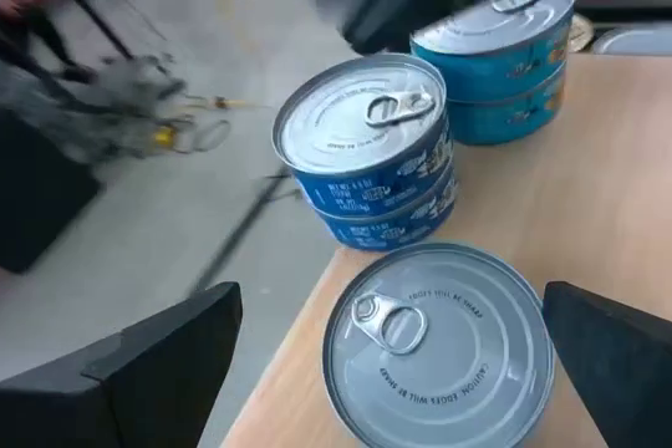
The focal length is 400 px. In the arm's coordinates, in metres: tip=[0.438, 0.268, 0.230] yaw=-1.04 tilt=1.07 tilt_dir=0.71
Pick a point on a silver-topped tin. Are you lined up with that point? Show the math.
Silver-topped tin: at (436, 342)
Where the gripper would land if lowered vertically: (429, 361)
Gap right in the picture ~ 0.004 m
Gap up in the picture ~ 0.006 m
Picture right, in the arm's axes = (cos(yaw), sin(yaw)) = (cos(-1.04), sin(-1.04)) = (0.506, -0.862)
Picture up, in the arm's axes = (-sin(yaw), cos(yaw)) = (0.862, 0.506)
Move = gap right * picture right + gap up * picture up = 0.004 * (0.506, -0.862) + 0.006 * (0.862, 0.506) = (0.007, 0.000) m
New position = tip + move = (0.438, 0.268) + (0.007, 0.000) = (0.445, 0.268) m
Distance to move = sqrt(0.007**2 + 0.000**2) = 0.007 m
Lined up (within 0.02 m)? 0.007 < 0.02, so yes
